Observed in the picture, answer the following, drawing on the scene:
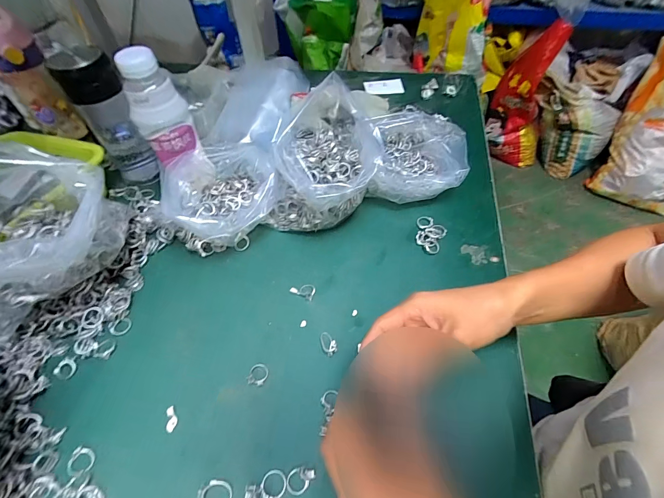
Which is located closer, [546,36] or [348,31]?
[546,36]

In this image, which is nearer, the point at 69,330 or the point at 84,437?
the point at 84,437

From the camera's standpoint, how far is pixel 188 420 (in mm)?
319

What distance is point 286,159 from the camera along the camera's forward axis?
1.302ft

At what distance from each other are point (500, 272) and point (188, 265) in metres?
0.390

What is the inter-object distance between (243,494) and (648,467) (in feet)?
0.925

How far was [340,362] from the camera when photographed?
1.128 ft

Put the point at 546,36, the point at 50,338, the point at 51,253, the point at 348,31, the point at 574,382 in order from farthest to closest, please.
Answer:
the point at 348,31, the point at 546,36, the point at 574,382, the point at 50,338, the point at 51,253

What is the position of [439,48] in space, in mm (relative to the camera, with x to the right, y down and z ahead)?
(471, -878, 1445)

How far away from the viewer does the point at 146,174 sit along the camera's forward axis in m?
0.520

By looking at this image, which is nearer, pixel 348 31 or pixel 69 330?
pixel 69 330

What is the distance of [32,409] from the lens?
32.4cm

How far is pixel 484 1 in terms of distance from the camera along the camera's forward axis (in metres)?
1.296

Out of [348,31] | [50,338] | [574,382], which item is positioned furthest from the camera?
[348,31]

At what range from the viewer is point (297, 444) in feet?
0.995

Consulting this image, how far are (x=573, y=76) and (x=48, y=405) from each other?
204.2 cm

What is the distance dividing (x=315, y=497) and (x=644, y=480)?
22.6 cm

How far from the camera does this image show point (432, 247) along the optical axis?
42.8 cm

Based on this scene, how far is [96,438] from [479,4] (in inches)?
66.59

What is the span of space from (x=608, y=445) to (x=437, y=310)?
0.422ft

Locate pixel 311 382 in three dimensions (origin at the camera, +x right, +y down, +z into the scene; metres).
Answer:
(-0.020, 0.136, 0.336)

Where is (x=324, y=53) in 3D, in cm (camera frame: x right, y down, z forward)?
(-3.3, -86.5, 146.5)

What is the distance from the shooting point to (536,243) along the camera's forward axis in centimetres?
132.6
